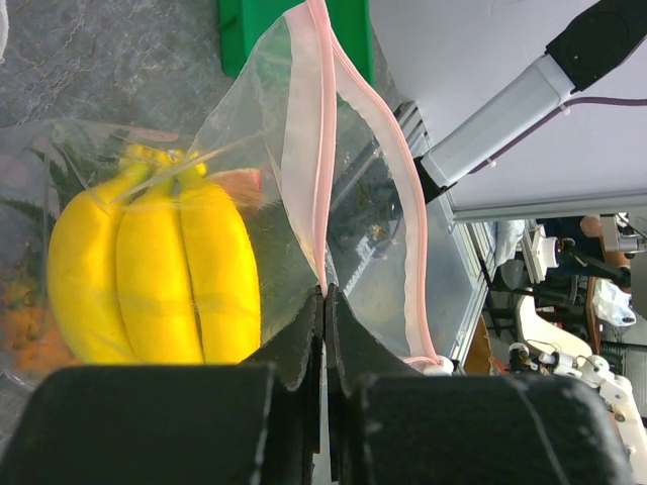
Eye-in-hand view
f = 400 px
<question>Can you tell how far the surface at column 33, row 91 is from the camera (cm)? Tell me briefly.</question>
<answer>The camera sees the surface at column 33, row 91 at a depth of 32.1 cm.</answer>
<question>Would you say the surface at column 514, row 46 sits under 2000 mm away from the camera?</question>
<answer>yes</answer>
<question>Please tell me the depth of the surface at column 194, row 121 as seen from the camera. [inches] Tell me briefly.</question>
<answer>From the lens, the surface at column 194, row 121 is about 17.1 in away.</answer>
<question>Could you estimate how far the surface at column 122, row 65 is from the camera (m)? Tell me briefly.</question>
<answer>In camera coordinates, the surface at column 122, row 65 has a depth of 0.376 m.</answer>
